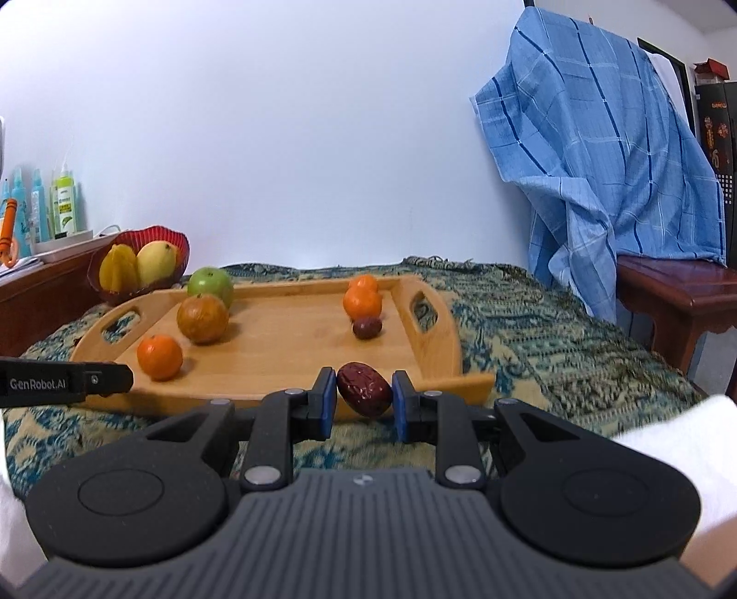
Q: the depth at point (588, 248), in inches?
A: About 19.8 inches
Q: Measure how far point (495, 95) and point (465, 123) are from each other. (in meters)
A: About 0.101 meters
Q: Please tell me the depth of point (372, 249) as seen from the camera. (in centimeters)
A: About 78.1 centimeters
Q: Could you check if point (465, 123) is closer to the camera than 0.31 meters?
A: No
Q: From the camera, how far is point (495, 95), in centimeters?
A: About 64.0 centimeters
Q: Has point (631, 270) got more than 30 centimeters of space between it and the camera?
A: Yes
